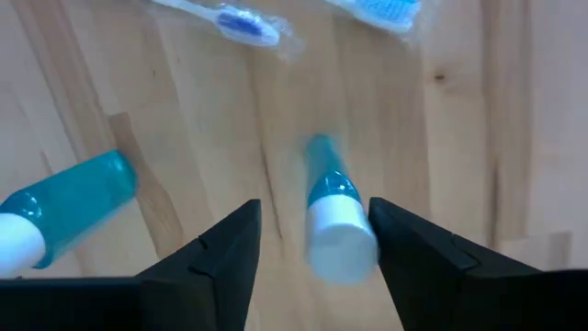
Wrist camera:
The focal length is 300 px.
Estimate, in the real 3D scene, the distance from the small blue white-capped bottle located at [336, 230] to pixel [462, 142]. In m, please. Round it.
0.12
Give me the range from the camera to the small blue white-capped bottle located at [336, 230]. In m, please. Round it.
0.09
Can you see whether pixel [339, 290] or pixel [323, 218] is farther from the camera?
pixel [339, 290]
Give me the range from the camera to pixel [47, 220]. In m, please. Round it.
0.12
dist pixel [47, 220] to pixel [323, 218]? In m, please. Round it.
0.11
